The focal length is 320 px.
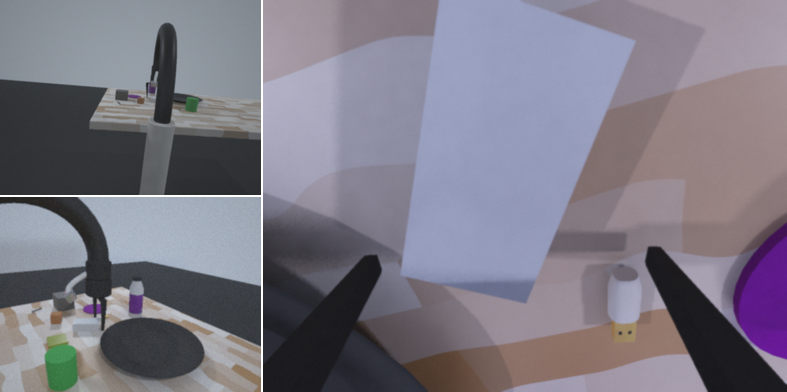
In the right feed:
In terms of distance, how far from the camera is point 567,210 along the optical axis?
0.105 meters

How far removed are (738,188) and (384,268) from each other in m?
0.125

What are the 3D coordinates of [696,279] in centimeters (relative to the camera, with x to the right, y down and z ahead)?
(6.4, 3.1, 11.8)

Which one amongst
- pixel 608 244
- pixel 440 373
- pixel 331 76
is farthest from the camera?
pixel 440 373

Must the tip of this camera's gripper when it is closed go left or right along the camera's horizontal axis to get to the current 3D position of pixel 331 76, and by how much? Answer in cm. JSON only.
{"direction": "left", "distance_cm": 4.8}

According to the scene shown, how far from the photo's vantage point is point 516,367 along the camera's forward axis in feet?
0.476

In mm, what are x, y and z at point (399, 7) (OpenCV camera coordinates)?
(-31, -46, 78)

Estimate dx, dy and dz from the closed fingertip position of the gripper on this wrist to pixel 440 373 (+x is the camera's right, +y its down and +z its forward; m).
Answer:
(-0.035, 0.063, 0.043)

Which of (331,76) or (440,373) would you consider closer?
(331,76)

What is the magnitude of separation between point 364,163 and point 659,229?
9.8 centimetres

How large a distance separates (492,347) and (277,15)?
0.135 m

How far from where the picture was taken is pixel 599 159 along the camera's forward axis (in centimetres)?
9.6

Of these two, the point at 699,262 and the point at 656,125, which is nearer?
the point at 656,125

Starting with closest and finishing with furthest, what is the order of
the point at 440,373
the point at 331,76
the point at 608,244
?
the point at 331,76, the point at 608,244, the point at 440,373

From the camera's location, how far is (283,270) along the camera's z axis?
119 millimetres

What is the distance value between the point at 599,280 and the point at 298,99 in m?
0.113

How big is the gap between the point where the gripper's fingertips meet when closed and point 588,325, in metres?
0.052

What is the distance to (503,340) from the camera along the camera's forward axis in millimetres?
136

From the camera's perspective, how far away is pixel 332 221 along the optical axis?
10.8 centimetres

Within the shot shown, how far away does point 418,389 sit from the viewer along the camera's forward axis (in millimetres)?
117

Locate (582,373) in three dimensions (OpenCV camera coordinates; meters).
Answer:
(0.027, 0.082, 0.146)

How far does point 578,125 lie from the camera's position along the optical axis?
6.7 centimetres

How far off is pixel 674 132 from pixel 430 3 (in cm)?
7.3

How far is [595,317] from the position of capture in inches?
5.05

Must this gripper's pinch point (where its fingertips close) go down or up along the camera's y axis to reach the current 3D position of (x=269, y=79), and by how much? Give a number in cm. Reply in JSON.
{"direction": "up", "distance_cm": 5.3}

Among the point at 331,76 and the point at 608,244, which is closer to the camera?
the point at 331,76
